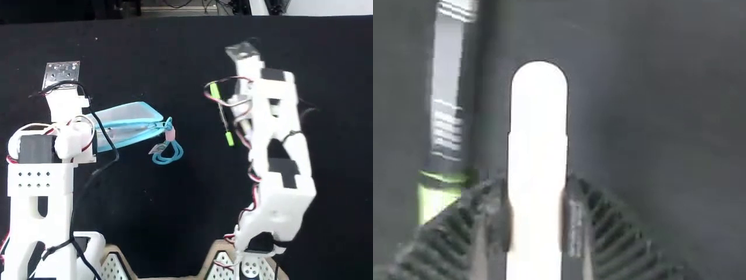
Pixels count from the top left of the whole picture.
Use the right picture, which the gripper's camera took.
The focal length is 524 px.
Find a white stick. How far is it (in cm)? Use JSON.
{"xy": [539, 133], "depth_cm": 11.8}
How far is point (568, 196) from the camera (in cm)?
12.3
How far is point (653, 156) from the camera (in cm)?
16.0
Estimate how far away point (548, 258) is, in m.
0.13
